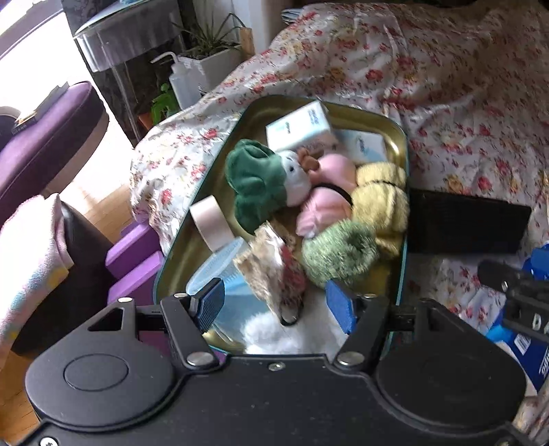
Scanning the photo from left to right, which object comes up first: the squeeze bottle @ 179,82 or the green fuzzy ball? the squeeze bottle
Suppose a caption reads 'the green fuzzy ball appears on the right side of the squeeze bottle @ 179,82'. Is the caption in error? no
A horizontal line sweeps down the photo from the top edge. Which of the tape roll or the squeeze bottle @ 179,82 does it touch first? the squeeze bottle
